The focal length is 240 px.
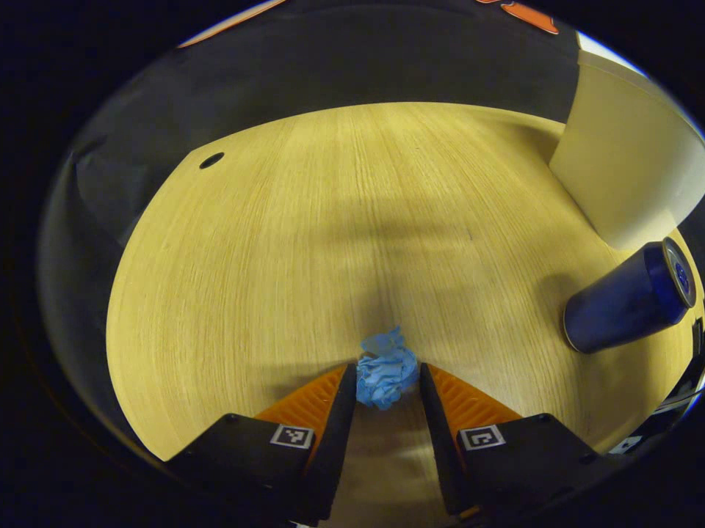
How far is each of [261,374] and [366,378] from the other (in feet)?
0.285

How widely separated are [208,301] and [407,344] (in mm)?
196

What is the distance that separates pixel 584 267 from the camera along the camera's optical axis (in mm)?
158

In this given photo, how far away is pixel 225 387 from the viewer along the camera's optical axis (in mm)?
157

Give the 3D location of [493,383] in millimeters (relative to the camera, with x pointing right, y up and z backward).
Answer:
(100, -102, -129)

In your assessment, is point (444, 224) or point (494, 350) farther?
point (444, 224)

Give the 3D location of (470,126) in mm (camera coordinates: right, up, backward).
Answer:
(207, 300, -330)

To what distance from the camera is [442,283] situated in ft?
0.590

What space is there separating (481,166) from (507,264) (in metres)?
0.176

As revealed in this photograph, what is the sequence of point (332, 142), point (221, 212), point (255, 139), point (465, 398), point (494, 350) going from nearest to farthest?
point (465, 398)
point (494, 350)
point (221, 212)
point (332, 142)
point (255, 139)

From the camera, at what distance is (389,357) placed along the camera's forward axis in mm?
147

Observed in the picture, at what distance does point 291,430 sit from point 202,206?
0.346m

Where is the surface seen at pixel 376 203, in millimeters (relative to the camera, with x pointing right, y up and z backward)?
(24, 72, -239)

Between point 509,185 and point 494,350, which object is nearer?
point 494,350

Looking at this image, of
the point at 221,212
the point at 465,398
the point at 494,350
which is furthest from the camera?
the point at 221,212

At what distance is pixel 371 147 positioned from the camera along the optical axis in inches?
12.07

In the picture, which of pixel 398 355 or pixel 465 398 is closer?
pixel 465 398

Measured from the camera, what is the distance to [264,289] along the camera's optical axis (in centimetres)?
20.2

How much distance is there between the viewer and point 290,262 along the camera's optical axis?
0.699 feet

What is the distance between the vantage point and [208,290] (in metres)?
0.212

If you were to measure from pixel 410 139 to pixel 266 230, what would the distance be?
0.262m

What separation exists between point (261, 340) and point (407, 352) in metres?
0.118

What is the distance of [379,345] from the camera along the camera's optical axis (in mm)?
155
